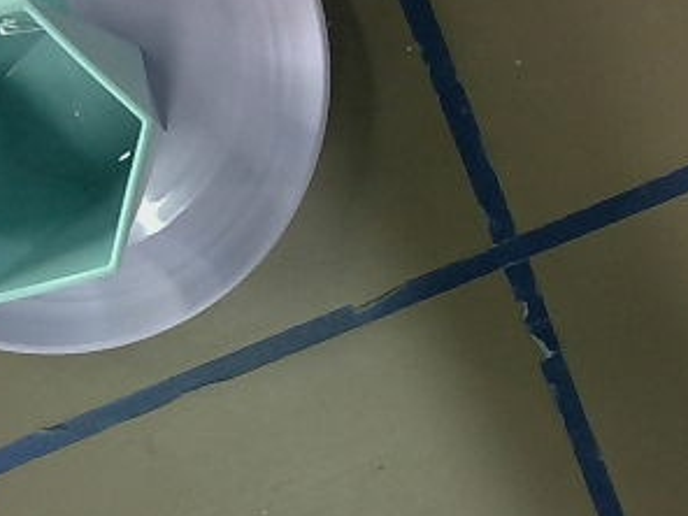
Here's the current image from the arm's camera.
What's the distance from my viewpoint to the surface at (156, 447)? Tell me briefly. The surface at (156, 447) lies at roughly 43.2 centimeters from the camera.
Depth reading at the surface at (70, 112)? Tell me briefly. The z-distance from the camera to the surface at (70, 112) is 39.2 centimeters.
Depth estimate for the surface at (440, 238), please. Tell me briefly. From the viewpoint of this photo, the surface at (440, 238) is 41.2 centimeters away.
What's the z-distance of the surface at (191, 173) from the camera? Tell me briefly. In this image, the depth of the surface at (191, 173) is roughly 39.9 centimeters.
Depth of the surface at (663, 263) from the viewer? Tell me briefly. The depth of the surface at (663, 263) is 41.7 centimeters.
Looking at this photo, what's the depth of the surface at (552, 19)? Tell me briefly. The estimated depth of the surface at (552, 19) from the camera is 39.1 centimeters.
Quick one: depth of the surface at (75, 466)? Tell me briefly. The distance from the camera to the surface at (75, 466) is 43.3 centimeters.
